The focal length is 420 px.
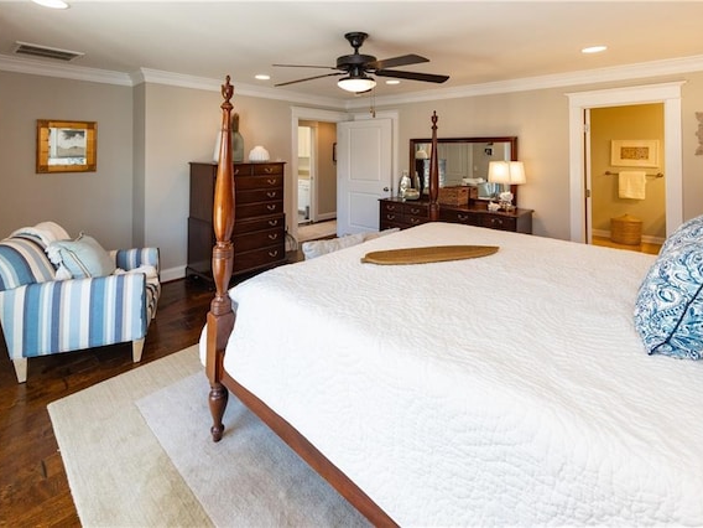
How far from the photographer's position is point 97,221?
4451 mm

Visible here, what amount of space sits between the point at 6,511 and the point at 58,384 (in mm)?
1068

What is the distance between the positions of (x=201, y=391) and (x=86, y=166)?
10.1 ft

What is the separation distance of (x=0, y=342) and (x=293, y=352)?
2.94m

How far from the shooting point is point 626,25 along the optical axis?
2.92 meters

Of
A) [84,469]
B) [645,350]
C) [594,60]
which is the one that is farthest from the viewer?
[594,60]

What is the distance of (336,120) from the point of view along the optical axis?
6500mm

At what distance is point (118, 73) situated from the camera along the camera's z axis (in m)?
4.33

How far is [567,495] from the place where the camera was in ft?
3.14

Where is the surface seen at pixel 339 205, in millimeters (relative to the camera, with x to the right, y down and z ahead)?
(-198, -956, 6868)

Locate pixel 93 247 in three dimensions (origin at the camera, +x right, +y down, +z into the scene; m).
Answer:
(-1.86, -0.12, 2.98)

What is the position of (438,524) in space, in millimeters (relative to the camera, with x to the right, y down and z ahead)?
(236, 709, 1158)

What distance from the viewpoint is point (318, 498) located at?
5.81 feet

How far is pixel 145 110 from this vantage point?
4.35 metres

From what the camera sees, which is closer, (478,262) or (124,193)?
(478,262)

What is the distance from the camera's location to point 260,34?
119 inches

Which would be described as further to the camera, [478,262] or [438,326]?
[478,262]

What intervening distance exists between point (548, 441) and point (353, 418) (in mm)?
599

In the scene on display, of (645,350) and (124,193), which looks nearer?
(645,350)

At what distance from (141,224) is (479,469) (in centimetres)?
448

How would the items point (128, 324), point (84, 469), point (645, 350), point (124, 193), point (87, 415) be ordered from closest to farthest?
point (645, 350)
point (84, 469)
point (87, 415)
point (128, 324)
point (124, 193)

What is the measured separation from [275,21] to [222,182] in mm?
1491

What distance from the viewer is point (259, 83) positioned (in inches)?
200
